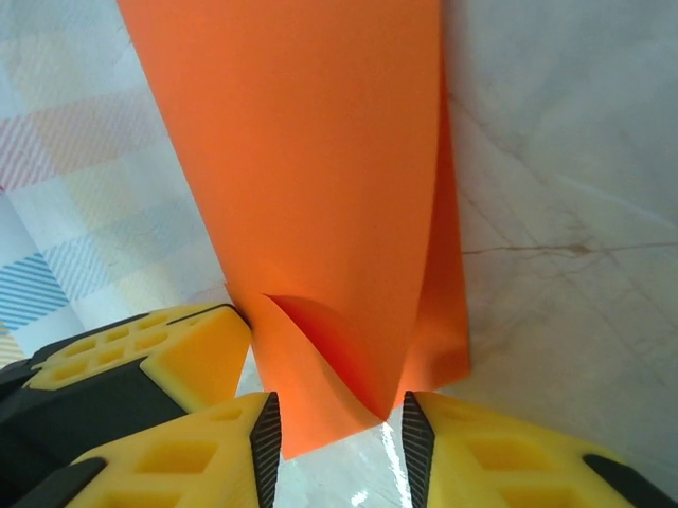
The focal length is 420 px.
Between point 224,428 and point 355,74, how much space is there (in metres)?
0.07

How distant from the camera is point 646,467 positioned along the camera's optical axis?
0.07 m

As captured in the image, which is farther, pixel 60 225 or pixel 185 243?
pixel 60 225

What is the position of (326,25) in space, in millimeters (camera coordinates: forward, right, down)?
(70, -1, -39)

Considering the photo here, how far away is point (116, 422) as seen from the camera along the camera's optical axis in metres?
0.12

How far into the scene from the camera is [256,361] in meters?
0.16

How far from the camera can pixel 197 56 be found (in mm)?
100

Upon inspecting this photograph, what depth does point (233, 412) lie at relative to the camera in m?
0.08

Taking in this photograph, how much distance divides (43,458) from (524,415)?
12.2 centimetres

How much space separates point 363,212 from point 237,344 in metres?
0.08

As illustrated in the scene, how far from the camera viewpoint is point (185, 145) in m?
0.12

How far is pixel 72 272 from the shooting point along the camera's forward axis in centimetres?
41.5

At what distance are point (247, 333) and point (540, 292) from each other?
0.354ft

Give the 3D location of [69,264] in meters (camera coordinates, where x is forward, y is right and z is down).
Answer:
(0.406, -0.260, 0.008)

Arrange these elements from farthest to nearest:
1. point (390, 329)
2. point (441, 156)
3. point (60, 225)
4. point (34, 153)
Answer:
point (60, 225) → point (34, 153) → point (390, 329) → point (441, 156)

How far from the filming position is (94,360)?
5.03 inches

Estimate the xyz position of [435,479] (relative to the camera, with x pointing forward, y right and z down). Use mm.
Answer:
(65, 16, 35)

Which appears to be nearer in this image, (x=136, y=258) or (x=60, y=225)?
(x=136, y=258)

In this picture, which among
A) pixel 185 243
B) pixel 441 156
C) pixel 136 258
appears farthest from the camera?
pixel 136 258

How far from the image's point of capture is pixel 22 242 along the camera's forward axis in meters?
0.55

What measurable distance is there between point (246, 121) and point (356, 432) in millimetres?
99

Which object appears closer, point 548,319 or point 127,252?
point 548,319
